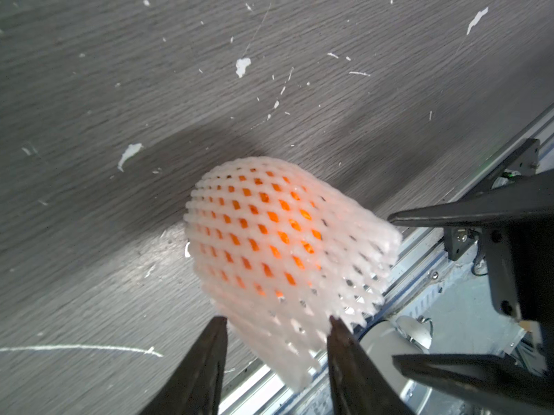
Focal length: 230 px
How far away does pixel (432,150) sit from the point where this was shot? Use cm. Leave out the unit.
23.4
what depth is pixel (385,262) at
Use cm. Leave out the unit.
10.1
How far away from the viewer does pixel (146,50) sit? Use cm. Leave out the unit.
10.5
quick check: pixel (106,291) or pixel (291,268) closer to cam?
pixel (291,268)
How far does pixel (230,321) lie from the point of view of this shot? Use cm. Leave out the unit.
9.3
i need the depth for pixel (235,53)
Use cm. Leave out the unit.
12.4
How distant is pixel (146,50) from pixel (291,268)? Use cm. Leave out the unit.
11.3
